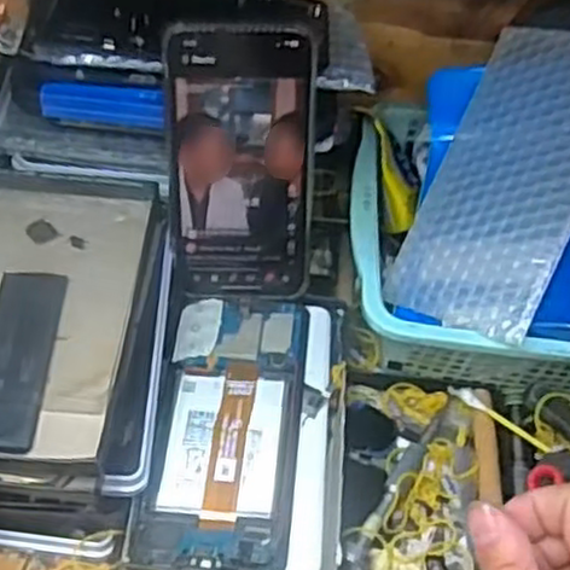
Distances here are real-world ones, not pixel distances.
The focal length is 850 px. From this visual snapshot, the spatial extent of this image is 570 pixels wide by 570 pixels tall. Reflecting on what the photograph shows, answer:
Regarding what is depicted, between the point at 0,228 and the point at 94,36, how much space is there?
110mm

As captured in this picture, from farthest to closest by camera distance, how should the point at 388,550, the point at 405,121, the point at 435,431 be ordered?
the point at 405,121
the point at 435,431
the point at 388,550

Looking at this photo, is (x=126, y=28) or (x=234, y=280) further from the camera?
(x=234, y=280)

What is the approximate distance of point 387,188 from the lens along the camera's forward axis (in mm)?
510

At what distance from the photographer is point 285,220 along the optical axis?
1.531 feet

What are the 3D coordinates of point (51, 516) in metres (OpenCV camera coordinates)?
(-0.116, 0.114, 0.411)

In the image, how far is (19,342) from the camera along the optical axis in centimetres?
40.2

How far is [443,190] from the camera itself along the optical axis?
1.554 feet

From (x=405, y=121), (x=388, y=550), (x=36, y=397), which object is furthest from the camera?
(x=405, y=121)

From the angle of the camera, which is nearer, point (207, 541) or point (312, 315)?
point (207, 541)

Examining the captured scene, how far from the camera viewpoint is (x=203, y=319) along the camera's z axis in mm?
475

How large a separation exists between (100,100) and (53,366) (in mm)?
149

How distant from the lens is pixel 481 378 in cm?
48.3

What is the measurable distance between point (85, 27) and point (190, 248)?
12.6 cm

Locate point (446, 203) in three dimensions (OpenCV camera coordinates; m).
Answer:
(0.087, -0.044, 0.470)

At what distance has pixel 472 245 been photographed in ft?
1.48

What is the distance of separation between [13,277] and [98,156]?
0.307 ft

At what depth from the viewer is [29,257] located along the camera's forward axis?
0.44 meters

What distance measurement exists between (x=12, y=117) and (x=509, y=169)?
0.905 feet

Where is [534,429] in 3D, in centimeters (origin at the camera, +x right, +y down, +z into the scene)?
(13.6, 7.9, 46.8)

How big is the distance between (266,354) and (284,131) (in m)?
0.12

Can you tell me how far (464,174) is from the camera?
0.47 metres
